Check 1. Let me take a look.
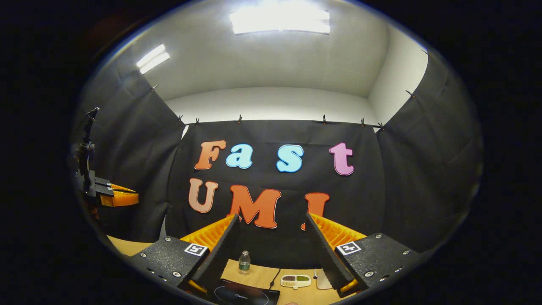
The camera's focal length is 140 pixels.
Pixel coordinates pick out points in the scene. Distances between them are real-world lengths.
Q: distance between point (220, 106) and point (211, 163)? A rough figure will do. I get 1.6 meters.
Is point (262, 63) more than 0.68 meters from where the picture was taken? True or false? True.
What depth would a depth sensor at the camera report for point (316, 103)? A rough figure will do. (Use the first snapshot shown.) The depth is 1.9 meters.
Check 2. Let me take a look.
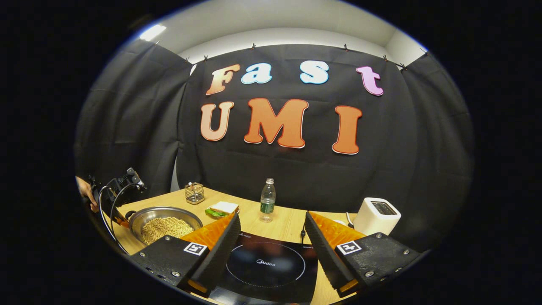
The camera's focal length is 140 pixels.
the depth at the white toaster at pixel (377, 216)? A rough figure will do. Its depth is about 0.3 meters.
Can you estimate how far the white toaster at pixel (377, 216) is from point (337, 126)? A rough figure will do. Just about 0.5 meters.
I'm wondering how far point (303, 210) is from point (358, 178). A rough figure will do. roughly 0.3 meters
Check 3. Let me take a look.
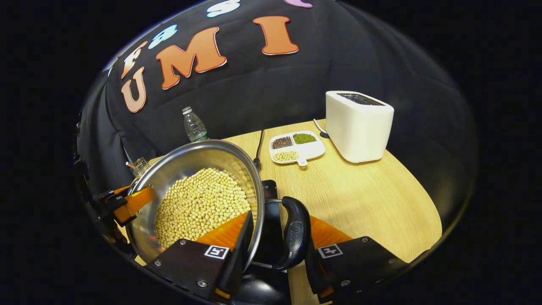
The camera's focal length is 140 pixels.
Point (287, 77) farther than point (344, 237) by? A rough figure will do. Point (287, 77) is farther by 0.4 meters.
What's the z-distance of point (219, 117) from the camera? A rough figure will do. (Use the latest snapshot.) It's 0.6 meters away.
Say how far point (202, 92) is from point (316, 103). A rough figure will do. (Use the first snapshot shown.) Around 2.3 meters, point to point.
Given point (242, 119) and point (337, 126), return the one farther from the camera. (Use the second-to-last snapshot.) I'd go with point (242, 119).
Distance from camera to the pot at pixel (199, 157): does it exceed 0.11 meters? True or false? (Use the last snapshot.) True.
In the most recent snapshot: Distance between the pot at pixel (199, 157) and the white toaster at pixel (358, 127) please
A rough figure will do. 0.3 meters or so.
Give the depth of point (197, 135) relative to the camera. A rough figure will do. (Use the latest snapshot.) I'd estimate 0.4 meters.
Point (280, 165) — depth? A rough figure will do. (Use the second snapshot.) About 0.8 meters from the camera.
